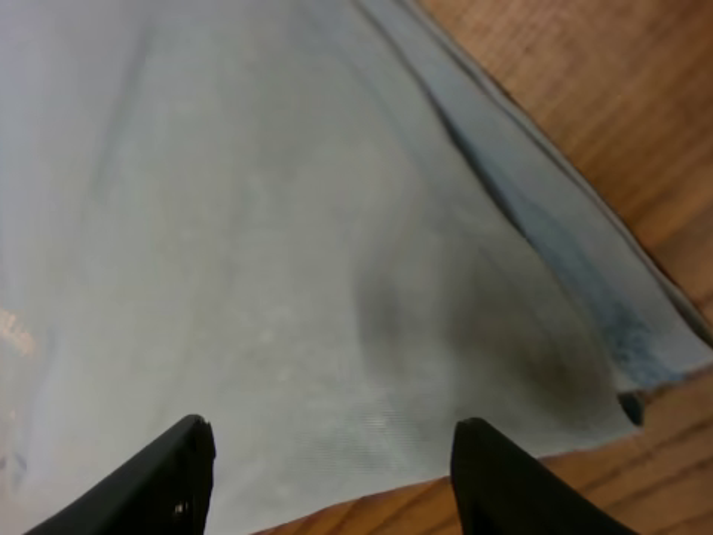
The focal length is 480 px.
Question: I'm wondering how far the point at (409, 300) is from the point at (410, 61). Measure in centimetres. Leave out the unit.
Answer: 5.8

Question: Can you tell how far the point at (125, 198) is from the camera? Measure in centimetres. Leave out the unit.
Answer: 16.4

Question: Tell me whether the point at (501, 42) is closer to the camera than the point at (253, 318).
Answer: yes

